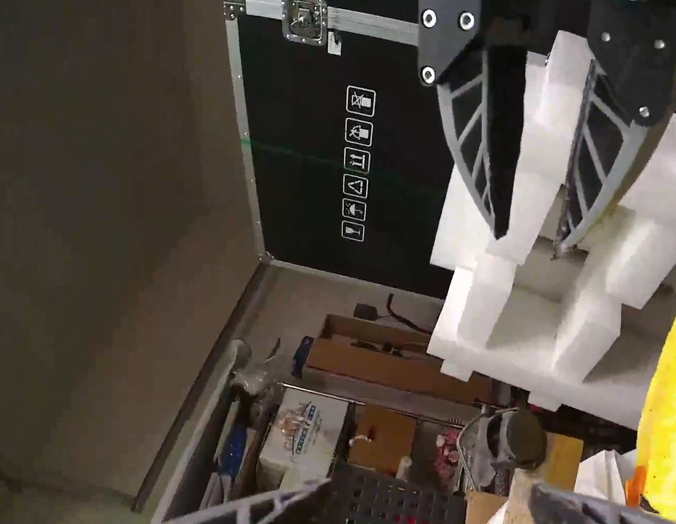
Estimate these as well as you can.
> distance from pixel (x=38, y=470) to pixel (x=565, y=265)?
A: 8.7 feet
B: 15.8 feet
A
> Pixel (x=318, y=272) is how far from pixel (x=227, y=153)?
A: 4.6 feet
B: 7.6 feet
B
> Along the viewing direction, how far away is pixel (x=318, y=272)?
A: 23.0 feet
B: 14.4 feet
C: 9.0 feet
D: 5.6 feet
D
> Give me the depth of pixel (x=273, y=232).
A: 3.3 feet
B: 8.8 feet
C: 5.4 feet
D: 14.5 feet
C
